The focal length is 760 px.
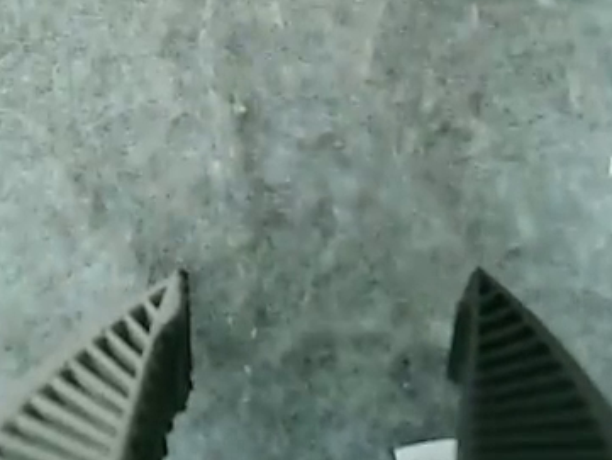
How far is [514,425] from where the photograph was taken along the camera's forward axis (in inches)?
3.85

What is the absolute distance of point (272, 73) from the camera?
0.148m

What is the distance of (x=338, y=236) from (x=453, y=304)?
24 mm

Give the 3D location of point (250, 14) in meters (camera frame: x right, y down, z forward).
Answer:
(-0.011, -0.043, 0.149)

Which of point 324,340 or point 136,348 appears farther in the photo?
point 324,340

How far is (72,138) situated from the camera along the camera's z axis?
0.482 ft

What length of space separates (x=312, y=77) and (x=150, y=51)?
33 mm

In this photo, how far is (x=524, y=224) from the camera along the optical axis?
5.59 inches

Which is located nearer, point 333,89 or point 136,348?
point 136,348

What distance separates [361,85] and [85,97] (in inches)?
2.13

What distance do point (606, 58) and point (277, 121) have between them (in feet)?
0.208

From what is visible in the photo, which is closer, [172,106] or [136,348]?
[136,348]

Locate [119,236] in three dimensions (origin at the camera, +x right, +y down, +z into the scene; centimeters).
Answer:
(-3.5, 0.1, 14.4)

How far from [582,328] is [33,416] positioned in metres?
0.094

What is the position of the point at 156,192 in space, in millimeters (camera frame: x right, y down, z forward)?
(-29, -7, 145)

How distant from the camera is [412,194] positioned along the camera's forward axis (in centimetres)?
14.3

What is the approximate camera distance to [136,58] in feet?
0.488

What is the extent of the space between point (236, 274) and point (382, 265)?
2.7 cm

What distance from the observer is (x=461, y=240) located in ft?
0.466

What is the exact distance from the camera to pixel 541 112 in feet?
0.475

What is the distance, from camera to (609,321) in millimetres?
139
